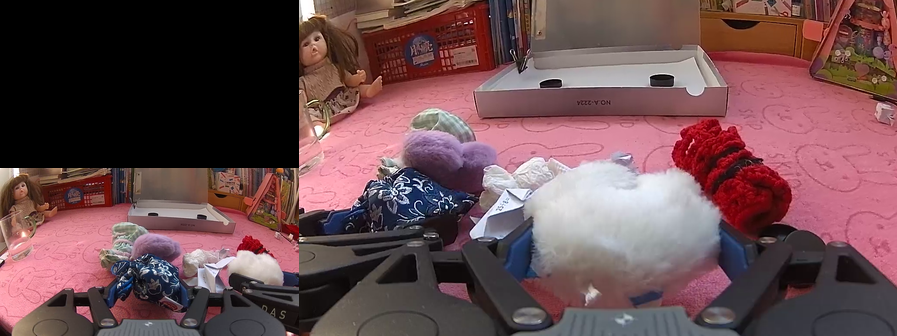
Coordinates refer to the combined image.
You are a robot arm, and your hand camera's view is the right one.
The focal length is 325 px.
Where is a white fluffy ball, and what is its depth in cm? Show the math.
Pixel: (624, 216)
Opposite edges: (532, 230), (719, 239)
Apparent size = sqrt((719 - 532)**2 + (239 - 230)**2) = 187 px
True size ~ 6.9 cm
Distance = focal length * true size / apparent size = 325 * 6.9 / 187 = 12.0 cm
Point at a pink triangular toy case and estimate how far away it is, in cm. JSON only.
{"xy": [864, 42], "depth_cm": 40.3}
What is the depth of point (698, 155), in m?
0.21
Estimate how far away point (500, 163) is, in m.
0.28
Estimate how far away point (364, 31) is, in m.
0.56
